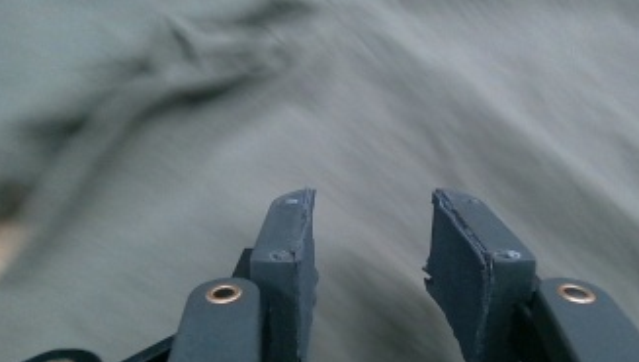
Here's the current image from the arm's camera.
- How far does the surface at column 544, row 177 sit from the blurred shorts @ column 415, row 83? Roughly is fine.
- Roughly 7cm.
- From the camera's point of view, is the surface at column 544, row 177 or the blurred shorts @ column 415, row 83 farther away?
- The blurred shorts @ column 415, row 83 is more distant.
- Which is further off, the surface at column 292, row 20 or the surface at column 18, row 202?
- The surface at column 292, row 20 is further.
- The surface at column 182, row 245 and the surface at column 139, row 92: which of them is farther from the lens?
- The surface at column 139, row 92 is the more distant one.
- Estimate, in the real 3D scene, the distance from the surface at column 182, row 245 to the surface at column 163, row 175. Roughly is fine.
- Straight line: 3cm.
- Find the depth of the surface at column 163, row 175. Roughly is fine.
- Somewhere near 17cm.
- camera to the surface at column 503, row 165 distance pls
Roughly is fine.
- It's 16cm away.
